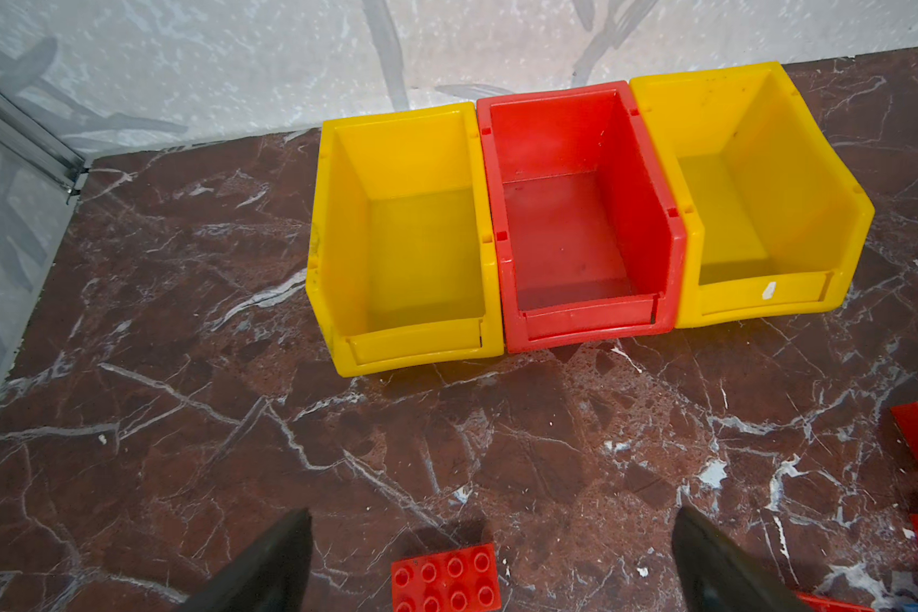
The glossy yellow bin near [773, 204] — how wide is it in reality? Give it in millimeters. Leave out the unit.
121

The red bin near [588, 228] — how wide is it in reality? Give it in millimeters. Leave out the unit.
119

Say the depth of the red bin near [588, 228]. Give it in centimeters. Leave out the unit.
32.5

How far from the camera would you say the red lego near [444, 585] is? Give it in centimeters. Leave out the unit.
21.8

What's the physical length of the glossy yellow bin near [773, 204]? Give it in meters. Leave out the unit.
0.182

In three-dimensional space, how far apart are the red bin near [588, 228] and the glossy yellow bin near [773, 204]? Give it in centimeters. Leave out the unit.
14.6

